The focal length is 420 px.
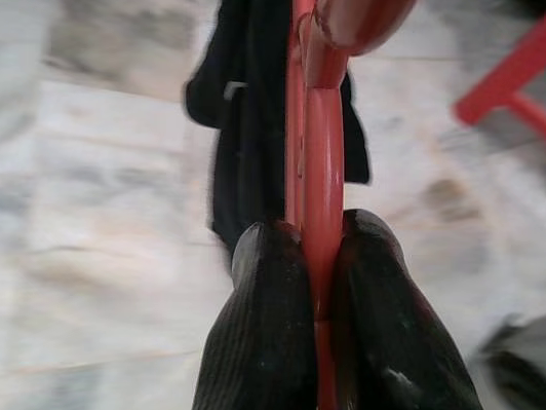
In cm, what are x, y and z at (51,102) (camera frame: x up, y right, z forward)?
(20.7, -44.6, 84.5)

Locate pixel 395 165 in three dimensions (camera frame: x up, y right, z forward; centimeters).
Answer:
(8.3, 26.0, 87.3)

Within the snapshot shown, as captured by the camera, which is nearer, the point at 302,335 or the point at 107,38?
the point at 302,335

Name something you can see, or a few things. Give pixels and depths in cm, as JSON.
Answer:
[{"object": "red bar", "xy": [322, 173], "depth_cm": 7.9}]

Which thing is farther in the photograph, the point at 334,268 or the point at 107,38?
the point at 107,38

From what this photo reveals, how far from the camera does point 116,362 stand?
67.6cm

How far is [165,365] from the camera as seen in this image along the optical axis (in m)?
0.685

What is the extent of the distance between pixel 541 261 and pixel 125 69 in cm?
94.6

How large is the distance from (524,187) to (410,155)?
0.855 feet

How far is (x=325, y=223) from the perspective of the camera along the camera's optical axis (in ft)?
0.263

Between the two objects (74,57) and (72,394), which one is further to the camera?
(74,57)

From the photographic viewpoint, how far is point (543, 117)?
2.643ft

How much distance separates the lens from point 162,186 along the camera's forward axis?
0.801 meters

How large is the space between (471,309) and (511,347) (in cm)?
44.8

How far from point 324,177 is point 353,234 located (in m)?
0.013

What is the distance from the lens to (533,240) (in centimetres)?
83.6

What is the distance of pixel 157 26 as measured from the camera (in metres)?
0.921

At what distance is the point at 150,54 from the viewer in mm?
894
